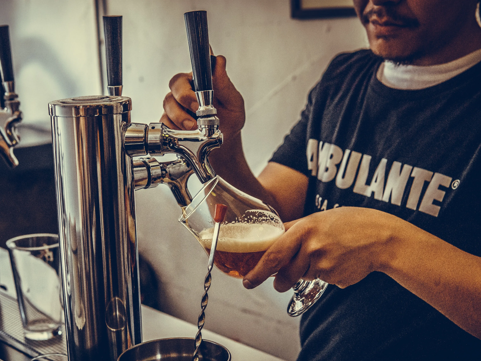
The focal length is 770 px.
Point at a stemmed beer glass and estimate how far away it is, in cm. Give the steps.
Pixel: (243, 236)
Edge pixels: (197, 194), (314, 302)
Apparent span = √((314 - 197)² + (302 - 194)²) = 159 px
Physical span ≈ 17.5 cm
Distance = focal length · physical span / apparent span = 770 · 17.5 / 159 = 84.7 cm
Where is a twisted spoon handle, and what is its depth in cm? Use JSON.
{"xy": [208, 280], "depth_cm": 73.0}
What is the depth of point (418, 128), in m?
1.169
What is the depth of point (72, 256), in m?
0.772
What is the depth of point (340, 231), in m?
0.906
